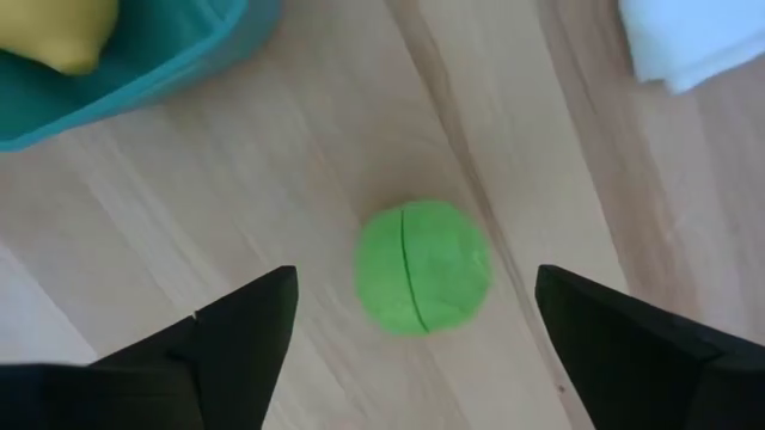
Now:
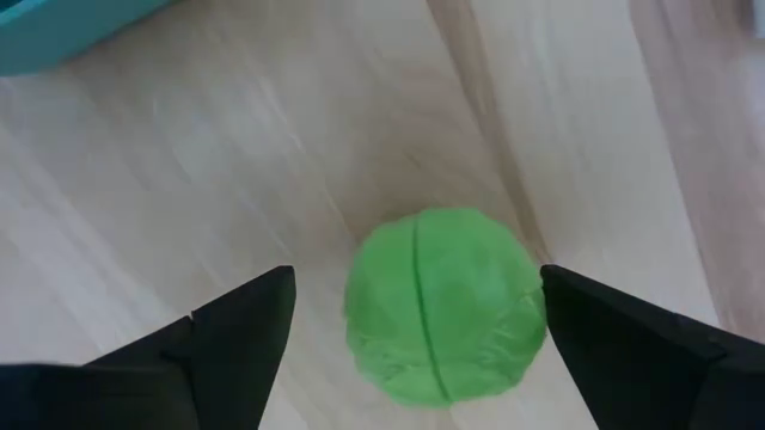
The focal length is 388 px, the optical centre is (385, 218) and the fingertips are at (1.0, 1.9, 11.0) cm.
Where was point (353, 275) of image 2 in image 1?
[358, 246]
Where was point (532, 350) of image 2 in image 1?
[477, 294]
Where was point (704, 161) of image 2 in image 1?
[611, 168]
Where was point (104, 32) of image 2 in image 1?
[188, 84]
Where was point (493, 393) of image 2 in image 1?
[455, 322]
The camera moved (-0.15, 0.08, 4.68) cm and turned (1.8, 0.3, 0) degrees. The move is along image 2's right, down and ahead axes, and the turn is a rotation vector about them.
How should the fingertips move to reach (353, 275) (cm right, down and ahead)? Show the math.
In image 1: (358, 246)
Lens distortion: small
Without the rotation = (358, 246) rotated by (-1.8, -0.3, 0) degrees = (356, 258)
Parallax in y = 258 - 275 = -17 px
Pixels from centre = 258 - 218 = 40 px
Depth = (focal length * move down - pixels from centre * move ahead) / parallax = (388 * 0.08 - 40 * 4.68) / (-17) = (31.04 - 187.2) / (-17) = -156.16 / (-17) = 9.2 cm
Right of the camera = (x - centre x) * depth / focal length = (353 - 385) * 9.2 / 388 = -0.8 cm
Down from the camera = (y - centre y) * depth / focal length = (275 - 218) * 9.2 / 388 = 1.4 cm
Offset = (right, down, depth) - fingertips = (-0.8, 1.4, 9.2) - (1.0, 1.9, 11.0) = (-1.8, -0.5, -1.8) cm
Would the fingertips close on that exact spot? maybe
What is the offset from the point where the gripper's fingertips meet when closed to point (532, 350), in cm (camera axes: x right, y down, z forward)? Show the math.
In image 1: (477, 294)
Lens distortion: small
Without the rotation = (477, 294) rotated by (-1.8, -0.3, 0) degrees = (475, 307)
Parallax in x = 475 - 532 = -57 px
Pixels from centre = 475 - 385 = 90 px
Depth = (focal length * move right - pixels from centre * move ahead) / parallax = (388 * (-0.15) - 90 * 4.68) / (-57) = (-58.2 - 421.2) / (-57) = -479.4 / (-57) = 8.4 cm
Right of the camera = (x - centre x) * depth / focal length = (532 - 385) * 8.4 / 388 = 3.2 cm
Down from the camera = (y - centre y) * depth / focal length = (350 - 218) * 8.4 / 388 = 2.9 cm
Offset = (right, down, depth) - fingertips = (3.2, 2.9, 8.4) - (1.0, 1.9, 11.0) = (2.2, 1.0, -2.6) cm
Would the fingertips close on that exact spot? maybe
